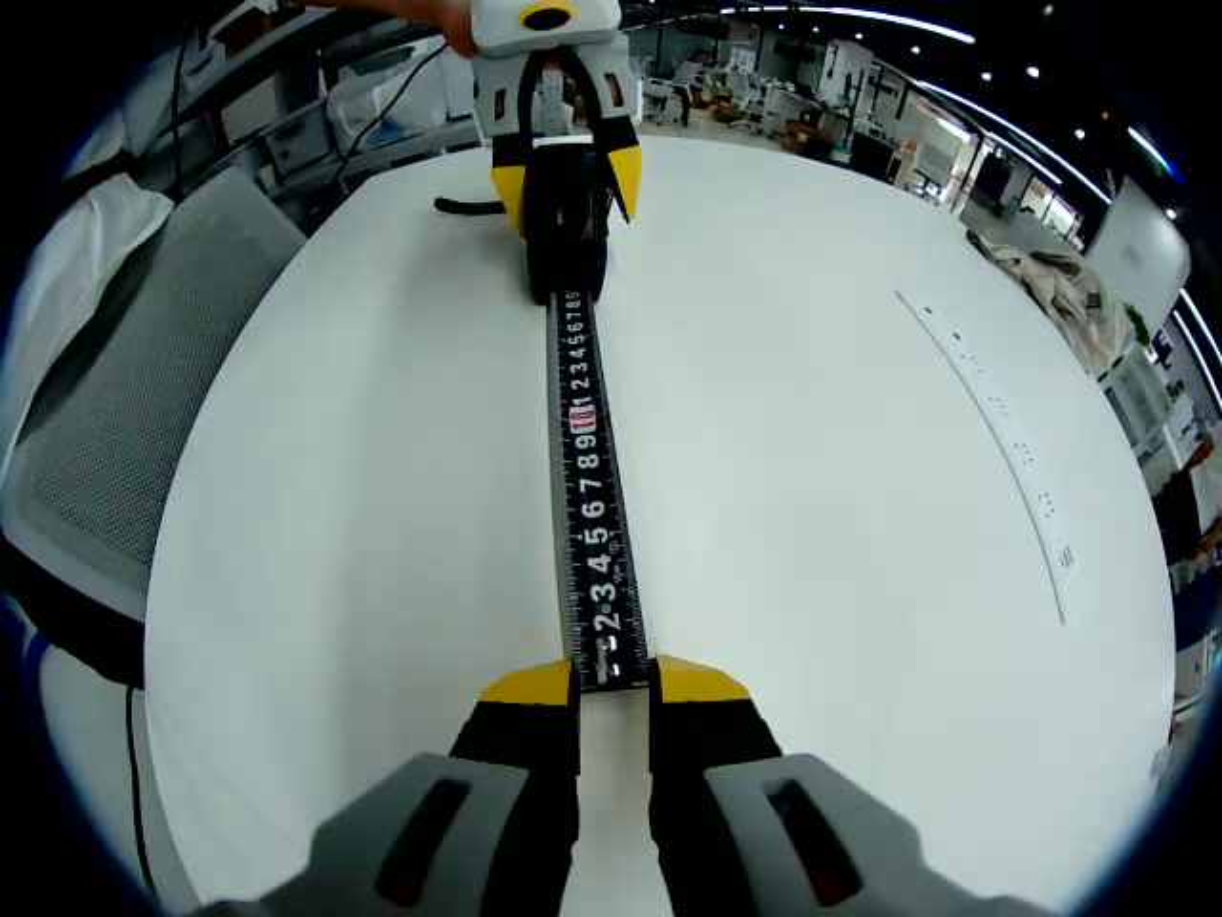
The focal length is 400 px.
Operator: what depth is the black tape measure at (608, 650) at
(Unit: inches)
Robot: around 4.5 inches
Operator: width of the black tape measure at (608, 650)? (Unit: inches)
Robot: around 0.9 inches
